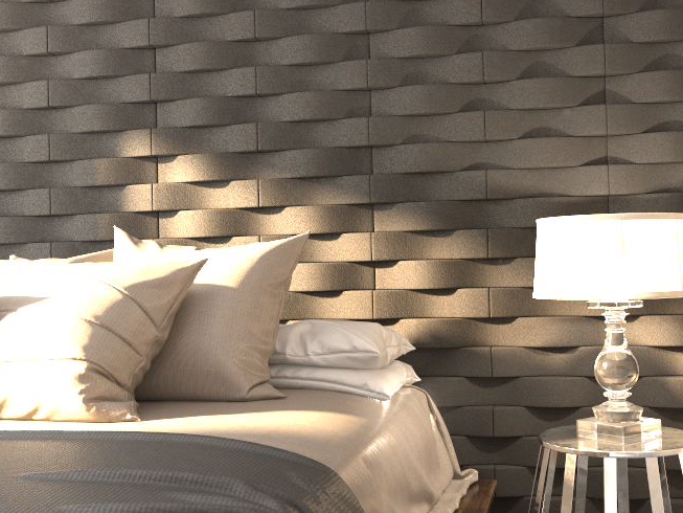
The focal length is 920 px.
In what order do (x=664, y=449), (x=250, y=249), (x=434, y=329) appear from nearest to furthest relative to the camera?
(x=664, y=449) → (x=250, y=249) → (x=434, y=329)

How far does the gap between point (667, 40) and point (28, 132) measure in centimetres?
230

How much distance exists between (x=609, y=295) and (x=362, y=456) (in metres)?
0.80

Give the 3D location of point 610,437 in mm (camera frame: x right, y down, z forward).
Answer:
(746, 501, 2518)

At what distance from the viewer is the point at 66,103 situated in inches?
136

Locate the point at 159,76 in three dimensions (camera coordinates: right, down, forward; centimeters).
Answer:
(-65, -65, 335)

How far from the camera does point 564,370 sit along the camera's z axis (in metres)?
3.03

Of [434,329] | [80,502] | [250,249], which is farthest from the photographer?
[434,329]

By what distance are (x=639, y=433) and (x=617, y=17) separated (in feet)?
4.51

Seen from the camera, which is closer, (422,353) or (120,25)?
(422,353)

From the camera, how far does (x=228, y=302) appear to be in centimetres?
259

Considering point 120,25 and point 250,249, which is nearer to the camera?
point 250,249

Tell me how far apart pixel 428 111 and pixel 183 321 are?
3.71 feet

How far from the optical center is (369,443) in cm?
222

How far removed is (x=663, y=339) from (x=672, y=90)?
0.81 meters

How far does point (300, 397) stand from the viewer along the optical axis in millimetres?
2581

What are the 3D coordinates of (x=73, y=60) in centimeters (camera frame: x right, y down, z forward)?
(-98, -72, 345)

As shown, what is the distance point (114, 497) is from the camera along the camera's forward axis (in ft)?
4.93

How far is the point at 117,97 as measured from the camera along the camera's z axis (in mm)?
3418

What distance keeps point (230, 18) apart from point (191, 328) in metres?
1.28

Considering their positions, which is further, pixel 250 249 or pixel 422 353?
pixel 422 353

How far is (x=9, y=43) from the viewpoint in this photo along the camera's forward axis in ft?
11.6

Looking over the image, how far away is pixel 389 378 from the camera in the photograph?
2751 millimetres
